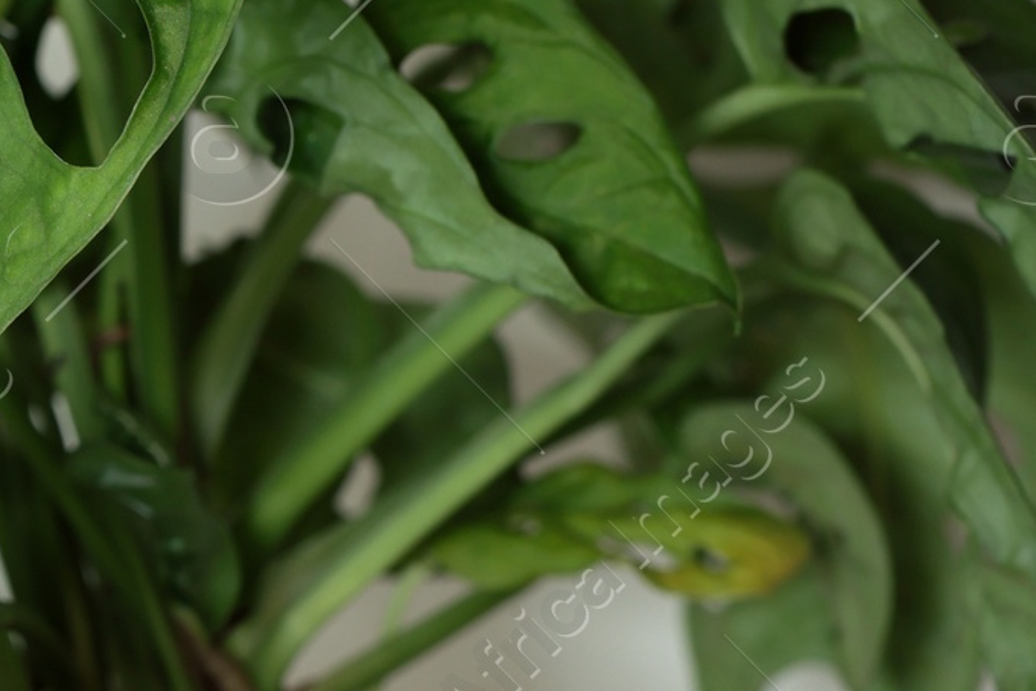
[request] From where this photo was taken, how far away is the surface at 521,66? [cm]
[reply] Its depth is about 77.1 centimetres.
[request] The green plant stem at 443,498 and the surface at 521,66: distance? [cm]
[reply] Just about 9.6 centimetres.
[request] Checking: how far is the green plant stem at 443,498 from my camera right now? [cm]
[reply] 84.3 centimetres from the camera.
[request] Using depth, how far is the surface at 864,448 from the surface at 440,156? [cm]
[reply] Close to 17.3 centimetres.
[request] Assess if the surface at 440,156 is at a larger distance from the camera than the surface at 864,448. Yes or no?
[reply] No.
